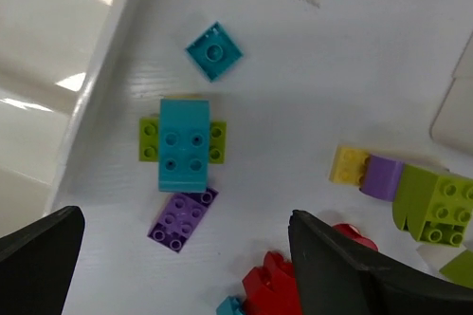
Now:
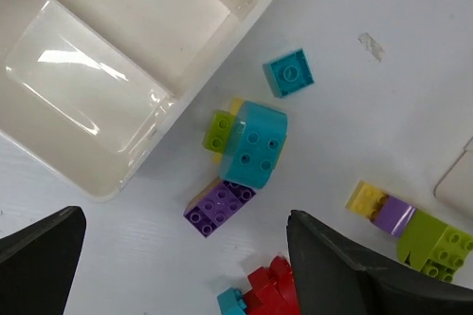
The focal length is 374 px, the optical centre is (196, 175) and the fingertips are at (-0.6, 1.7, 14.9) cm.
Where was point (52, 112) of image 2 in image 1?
out of view
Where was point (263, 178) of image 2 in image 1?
[199, 180]
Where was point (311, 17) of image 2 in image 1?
out of view
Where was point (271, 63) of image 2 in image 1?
[188, 47]
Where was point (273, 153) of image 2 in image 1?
[200, 150]
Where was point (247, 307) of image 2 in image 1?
out of view
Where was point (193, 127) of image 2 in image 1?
[129, 139]
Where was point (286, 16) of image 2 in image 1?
out of view
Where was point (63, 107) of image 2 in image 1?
out of view
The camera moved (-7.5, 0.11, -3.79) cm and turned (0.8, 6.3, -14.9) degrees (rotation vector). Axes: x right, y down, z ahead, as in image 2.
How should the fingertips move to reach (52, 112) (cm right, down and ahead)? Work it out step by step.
Match in image 1: out of view, so can't triangulate
Depth ≈ 31.6 cm
Right of the camera = (x − centre x) × depth ÷ focal length = (52 − 196) × 31.6 ÷ 374 = -12.2 cm
Down from the camera = (y − centre y) × depth ÷ focal length = (112 − 175) × 31.6 ÷ 374 = -5.3 cm
From the fingertips = (right, down, depth) − fingertips = (-12.2, -5.3, 31.6) − (-0.6, 1.7, 14.9) = (-11.6, -7.0, 16.7) cm
Between the fingers? no
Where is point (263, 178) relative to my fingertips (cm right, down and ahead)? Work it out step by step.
Match in image 1: (199, 180)
Lens distortion: small
Corrected for the turn = (199, 180) rotated by (-0.8, -6.3, 14.9) degrees = (156, 180)
Shift in x = 156 − 263 = -107 px
Pixels from centre = 156 − 196 = -40 px
Depth = (focal length × move right − pixels from centre × move ahead) ÷ shift = (374 × (-7.5) − (-40) × (-3.79)) ÷ (-107) = (-2805 − 151.6) ÷ (-107) = -2956.6 ÷ (-107) = 27.6 cm
Right of the camera = (x − centre x) × depth ÷ focal length = (263 − 196) × 27.6 ÷ 374 = 4.9 cm
Down from the camera = (y − centre y) × depth ÷ focal length = (178 − 175) × 27.6 ÷ 374 = 0.2 cm
From the fingertips = (right, down, depth) − fingertips = (4.9, 0.2, 27.6) − (-0.6, 1.7, 14.9) = (5.5, -1.5, 12.7) cm
Between the fingers? no
